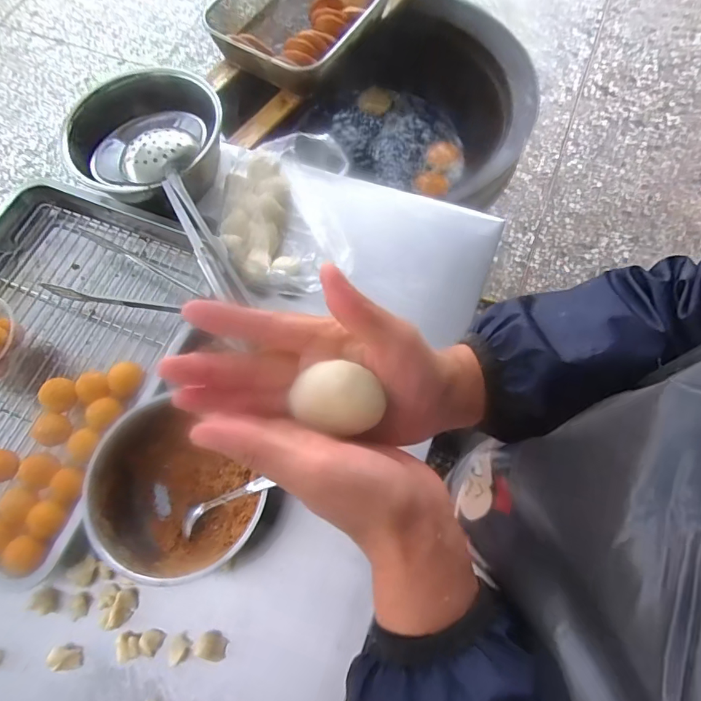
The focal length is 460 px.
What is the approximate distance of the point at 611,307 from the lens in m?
0.279

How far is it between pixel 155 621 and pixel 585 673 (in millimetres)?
467

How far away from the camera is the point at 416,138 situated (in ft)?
3.468

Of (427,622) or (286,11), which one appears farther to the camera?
(286,11)

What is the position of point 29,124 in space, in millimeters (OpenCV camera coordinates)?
(-1269, -893, 1830)

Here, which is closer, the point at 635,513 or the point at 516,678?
the point at 635,513

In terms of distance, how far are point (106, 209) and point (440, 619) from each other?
64.3cm

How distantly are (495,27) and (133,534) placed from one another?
3.502 feet

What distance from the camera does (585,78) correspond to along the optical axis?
70.49 inches

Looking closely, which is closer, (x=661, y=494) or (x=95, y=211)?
(x=661, y=494)

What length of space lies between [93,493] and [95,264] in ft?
1.074

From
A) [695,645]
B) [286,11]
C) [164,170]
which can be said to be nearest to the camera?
[695,645]

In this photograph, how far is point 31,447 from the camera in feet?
1.759

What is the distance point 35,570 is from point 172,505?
135mm

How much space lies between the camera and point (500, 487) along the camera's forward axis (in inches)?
9.82

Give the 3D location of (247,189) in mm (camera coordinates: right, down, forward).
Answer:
(-137, -215, 618)

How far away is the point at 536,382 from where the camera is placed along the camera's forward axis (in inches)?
9.85

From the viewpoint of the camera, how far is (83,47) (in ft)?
6.354

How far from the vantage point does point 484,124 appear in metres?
0.986

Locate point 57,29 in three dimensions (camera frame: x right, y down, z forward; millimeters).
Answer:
(-1252, -1371, 1981)

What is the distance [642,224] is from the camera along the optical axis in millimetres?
1562

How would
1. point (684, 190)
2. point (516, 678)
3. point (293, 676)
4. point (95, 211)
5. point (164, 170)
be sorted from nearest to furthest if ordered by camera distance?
point (516, 678)
point (293, 676)
point (164, 170)
point (95, 211)
point (684, 190)

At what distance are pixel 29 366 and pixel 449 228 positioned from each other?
581 mm
